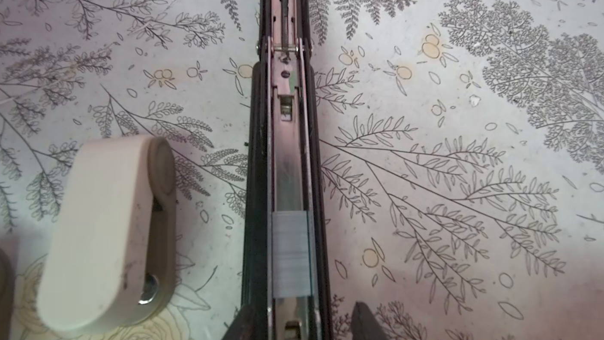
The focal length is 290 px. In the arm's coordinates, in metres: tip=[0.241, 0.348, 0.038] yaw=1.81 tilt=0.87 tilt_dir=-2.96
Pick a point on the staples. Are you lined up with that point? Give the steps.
Staples: at (289, 254)
Where the gripper would land if lowered straight down: (301, 321)
Gap right in the picture ≈ -0.004 m
Gap up in the picture ≈ 0.020 m
Picture right, in the arm's axes = (cos(yaw), sin(yaw)) = (cos(1.81), sin(1.81)) = (-0.237, 0.972)
Picture up, in the arm's axes = (-sin(yaw), cos(yaw)) = (-0.972, -0.237)
Move = gap right * picture right + gap up * picture up = -0.004 * (-0.237, 0.972) + 0.020 * (-0.972, -0.237) = (-0.018, -0.009) m
Target = tip + move = (0.241, 0.348) + (-0.018, -0.009) = (0.223, 0.339) m
Length of the move = sqrt((-0.018)^2 + (-0.009)^2) = 0.02012 m
Lined up (within 0.02 m)? 0.02012 >= 0.02, so no
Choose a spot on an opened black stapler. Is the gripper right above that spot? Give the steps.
Opened black stapler: at (283, 84)
Where the gripper would land if lowered straight down: (301, 321)
Gap right in the picture ≈ -0.008 m
Gap up in the picture ≈ 0.083 m
Picture right, in the arm's axes = (cos(yaw), sin(yaw)) = (cos(1.81), sin(1.81)) = (-0.237, 0.972)
Picture up, in the arm's axes = (-sin(yaw), cos(yaw)) = (-0.972, -0.237)
Move = gap right * picture right + gap up * picture up = -0.008 * (-0.237, 0.972) + 0.083 * (-0.972, -0.237) = (-0.079, -0.027) m
Target = tip + move = (0.241, 0.348) + (-0.079, -0.027) = (0.162, 0.321) m
Length of the move = sqrt((-0.079)^2 + (-0.027)^2) = 0.083 m
Lined up (within 0.02 m)? 0.083 >= 0.02, so no
